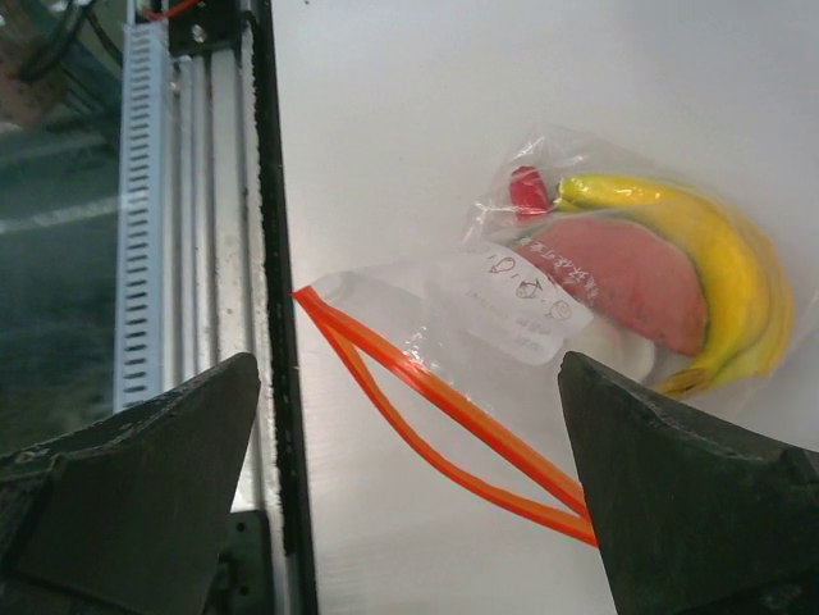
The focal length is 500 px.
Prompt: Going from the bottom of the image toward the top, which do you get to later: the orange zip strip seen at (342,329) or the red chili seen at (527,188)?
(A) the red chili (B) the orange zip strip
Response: (A)

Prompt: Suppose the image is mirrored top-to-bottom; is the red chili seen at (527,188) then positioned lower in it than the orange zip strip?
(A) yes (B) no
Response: (A)

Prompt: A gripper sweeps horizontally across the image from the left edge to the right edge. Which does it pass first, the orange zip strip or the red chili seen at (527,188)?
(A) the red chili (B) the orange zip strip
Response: (B)

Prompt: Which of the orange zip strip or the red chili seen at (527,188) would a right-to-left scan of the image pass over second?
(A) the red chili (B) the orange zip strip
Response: (B)

